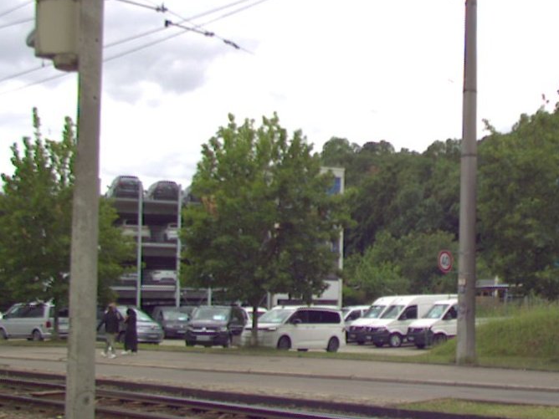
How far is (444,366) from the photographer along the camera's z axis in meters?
23.0

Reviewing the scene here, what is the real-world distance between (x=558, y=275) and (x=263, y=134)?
46.1 ft

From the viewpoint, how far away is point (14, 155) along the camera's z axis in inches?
1497

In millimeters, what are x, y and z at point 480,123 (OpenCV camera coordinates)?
(6004, -2504, 24602)

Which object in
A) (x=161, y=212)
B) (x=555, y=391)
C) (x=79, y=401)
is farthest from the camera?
(x=161, y=212)

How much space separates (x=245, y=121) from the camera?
101 ft

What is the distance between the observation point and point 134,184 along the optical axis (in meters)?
54.7

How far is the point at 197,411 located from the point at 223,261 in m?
16.0

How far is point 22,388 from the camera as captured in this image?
16026mm

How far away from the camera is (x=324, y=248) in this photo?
1094 inches

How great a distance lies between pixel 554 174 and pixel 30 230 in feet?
71.9

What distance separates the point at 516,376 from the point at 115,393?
10200mm

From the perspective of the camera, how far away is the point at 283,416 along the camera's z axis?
36.4 ft

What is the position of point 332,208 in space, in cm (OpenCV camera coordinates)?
(201, -3, 3088)

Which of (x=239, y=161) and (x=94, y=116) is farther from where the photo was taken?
(x=239, y=161)

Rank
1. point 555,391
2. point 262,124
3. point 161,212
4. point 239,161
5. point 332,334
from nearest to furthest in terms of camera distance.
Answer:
point 555,391, point 239,161, point 262,124, point 332,334, point 161,212

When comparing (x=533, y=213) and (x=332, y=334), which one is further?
(x=332, y=334)

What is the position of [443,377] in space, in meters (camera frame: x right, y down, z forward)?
(4.13, 4.11, 20.43)

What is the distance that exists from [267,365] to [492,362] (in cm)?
684

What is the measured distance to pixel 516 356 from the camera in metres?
25.8

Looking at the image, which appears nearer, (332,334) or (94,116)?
(94,116)

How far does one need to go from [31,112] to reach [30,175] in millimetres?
2811

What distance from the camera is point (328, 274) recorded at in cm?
3068
